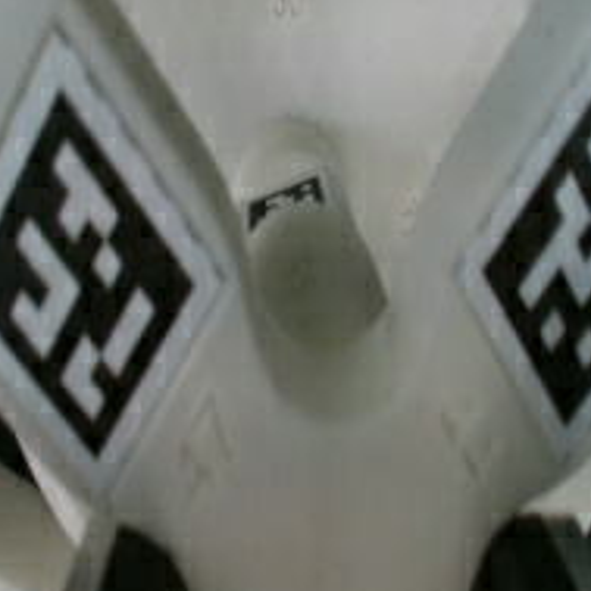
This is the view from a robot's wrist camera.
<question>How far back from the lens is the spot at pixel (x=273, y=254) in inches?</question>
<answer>Around 4.2 inches.</answer>
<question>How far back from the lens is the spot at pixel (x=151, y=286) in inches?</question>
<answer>Around 2.3 inches.</answer>
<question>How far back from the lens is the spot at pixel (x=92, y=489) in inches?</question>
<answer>Around 2.6 inches.</answer>
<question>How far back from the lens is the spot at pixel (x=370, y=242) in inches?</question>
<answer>Around 7.0 inches.</answer>
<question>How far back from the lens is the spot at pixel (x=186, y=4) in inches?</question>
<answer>Around 6.1 inches.</answer>
